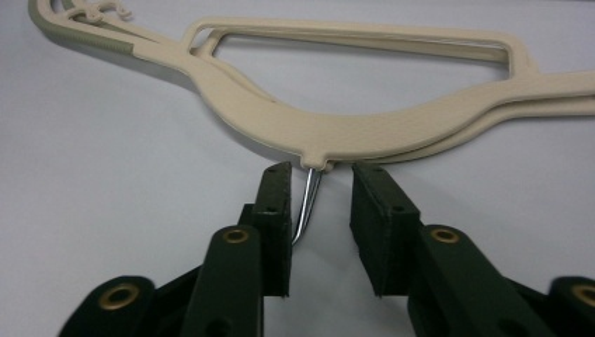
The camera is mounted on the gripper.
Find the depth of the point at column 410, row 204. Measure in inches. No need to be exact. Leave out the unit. 3
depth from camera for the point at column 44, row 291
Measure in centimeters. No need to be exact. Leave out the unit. 11
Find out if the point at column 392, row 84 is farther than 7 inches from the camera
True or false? False.
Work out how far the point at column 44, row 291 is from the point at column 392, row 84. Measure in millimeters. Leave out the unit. 158
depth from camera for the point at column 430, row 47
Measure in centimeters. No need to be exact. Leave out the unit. 14
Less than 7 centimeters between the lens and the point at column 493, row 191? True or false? False.
